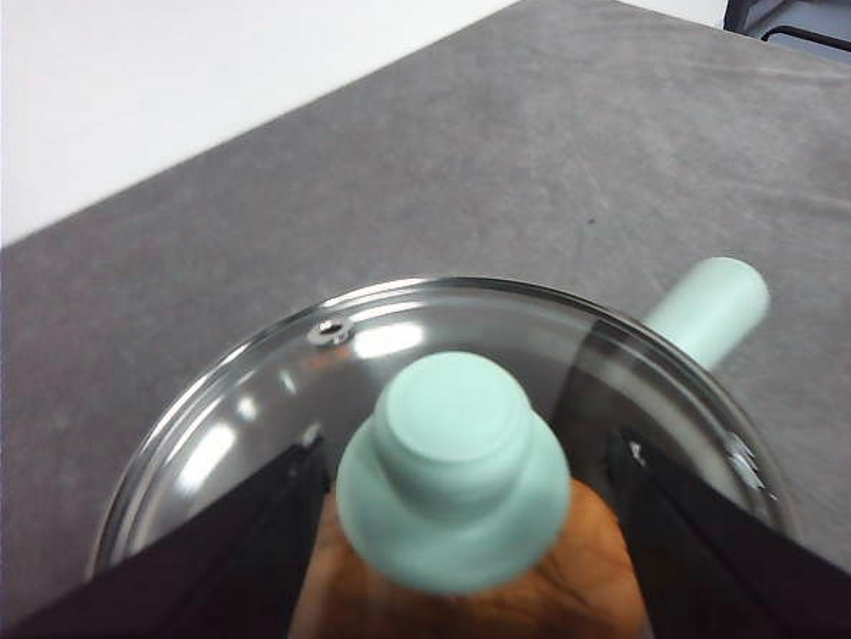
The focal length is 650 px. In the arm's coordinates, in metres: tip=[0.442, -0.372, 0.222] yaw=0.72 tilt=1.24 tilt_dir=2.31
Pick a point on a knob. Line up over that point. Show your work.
Knob: at (452, 470)
Going straight down, the gripper lands at: (475, 451)
Error right in the image ≈ -0.004 m
Error up in the image ≈ -0.006 m
Image right, in the arm's axes = (cos(yaw), sin(yaw)) = (cos(0.72), sin(0.72)) = (0.752, 0.659)
Image up, in the arm's axes = (-sin(yaw), cos(yaw)) = (-0.659, 0.752)
Move = error right · image right + error up · image up = -0.004 · (0.752, 0.659) + (-0.006) · (-0.659, 0.752) = (0.001, -0.007) m
Goal = tip + move = (0.442, -0.372) + (0.001, -0.007) = (0.443, -0.379) m
Length of the move = √(0.001² + (-0.007)²) = 0.007 m
Lined up already (within 0.02 m)? 0.007 < 0.02, so yes
